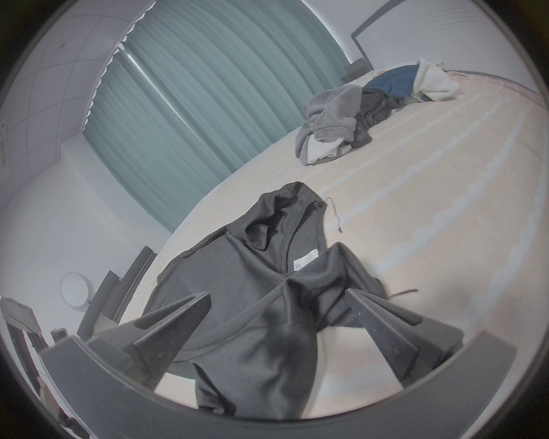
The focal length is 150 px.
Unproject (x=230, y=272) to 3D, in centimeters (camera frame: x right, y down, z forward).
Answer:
(-7.1, 8.6, 22.7)

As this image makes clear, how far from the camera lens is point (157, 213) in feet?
6.83

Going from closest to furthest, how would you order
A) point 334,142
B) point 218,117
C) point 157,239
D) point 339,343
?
point 339,343 < point 334,142 < point 218,117 < point 157,239

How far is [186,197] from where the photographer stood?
1.87 m

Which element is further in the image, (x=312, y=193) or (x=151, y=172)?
(x=151, y=172)

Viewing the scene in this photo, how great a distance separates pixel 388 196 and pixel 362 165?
9.5cm

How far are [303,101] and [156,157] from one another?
1.84 m

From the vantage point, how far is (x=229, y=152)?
1495 millimetres

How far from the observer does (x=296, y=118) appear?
1.27 metres

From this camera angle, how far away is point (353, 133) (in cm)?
24.6

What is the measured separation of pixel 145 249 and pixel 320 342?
2.71 metres

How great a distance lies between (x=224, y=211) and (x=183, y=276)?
0.26 meters

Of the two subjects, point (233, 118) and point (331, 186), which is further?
point (233, 118)

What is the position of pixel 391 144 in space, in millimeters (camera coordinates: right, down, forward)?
(209, -134, 203)

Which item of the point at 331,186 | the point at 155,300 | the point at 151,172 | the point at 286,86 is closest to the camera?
the point at 331,186

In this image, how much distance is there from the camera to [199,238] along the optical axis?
18.67 inches

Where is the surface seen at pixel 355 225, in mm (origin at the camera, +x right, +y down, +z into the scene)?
(91, 6, 153)

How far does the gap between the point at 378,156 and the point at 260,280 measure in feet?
0.87

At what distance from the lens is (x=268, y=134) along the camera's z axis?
1.37 m

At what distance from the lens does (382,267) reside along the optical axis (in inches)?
4.18

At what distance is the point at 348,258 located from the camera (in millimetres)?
112

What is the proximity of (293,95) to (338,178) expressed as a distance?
1.42 metres

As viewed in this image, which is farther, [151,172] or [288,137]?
[151,172]
